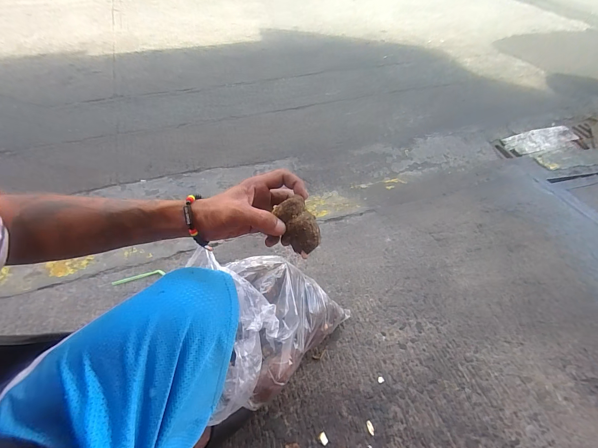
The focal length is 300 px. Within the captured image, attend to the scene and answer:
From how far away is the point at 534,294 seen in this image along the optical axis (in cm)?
85.5

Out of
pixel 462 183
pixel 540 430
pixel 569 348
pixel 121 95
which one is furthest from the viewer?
pixel 121 95

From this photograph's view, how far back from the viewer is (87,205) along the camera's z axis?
32.1cm

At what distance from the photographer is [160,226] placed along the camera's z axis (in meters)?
0.331

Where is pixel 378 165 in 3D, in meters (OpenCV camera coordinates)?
(0.418, -0.307, 1.551)

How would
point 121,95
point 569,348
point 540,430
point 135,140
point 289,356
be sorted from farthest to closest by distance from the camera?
point 121,95 → point 135,140 → point 569,348 → point 540,430 → point 289,356

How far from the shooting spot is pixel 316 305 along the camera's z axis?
68.6cm

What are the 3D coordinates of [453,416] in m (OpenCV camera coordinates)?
(0.339, 0.422, 0.651)

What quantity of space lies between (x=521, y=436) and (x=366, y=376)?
332 mm

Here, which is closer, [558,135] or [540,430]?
[540,430]

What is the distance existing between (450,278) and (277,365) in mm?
599

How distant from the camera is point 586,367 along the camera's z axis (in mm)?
729

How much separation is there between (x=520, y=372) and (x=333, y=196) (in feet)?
2.388

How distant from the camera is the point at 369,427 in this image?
2.069 ft

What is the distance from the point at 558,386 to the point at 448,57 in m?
2.475

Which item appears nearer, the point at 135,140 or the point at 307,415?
the point at 307,415

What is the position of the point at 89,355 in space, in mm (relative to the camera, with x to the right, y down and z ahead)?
(-223, 140, 316)

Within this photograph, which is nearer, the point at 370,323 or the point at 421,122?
the point at 370,323

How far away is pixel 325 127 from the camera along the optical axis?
1.727m

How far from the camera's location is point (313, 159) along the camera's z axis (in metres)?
1.595

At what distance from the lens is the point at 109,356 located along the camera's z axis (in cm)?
31.3

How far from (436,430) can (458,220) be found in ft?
2.185

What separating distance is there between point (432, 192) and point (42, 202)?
3.656ft
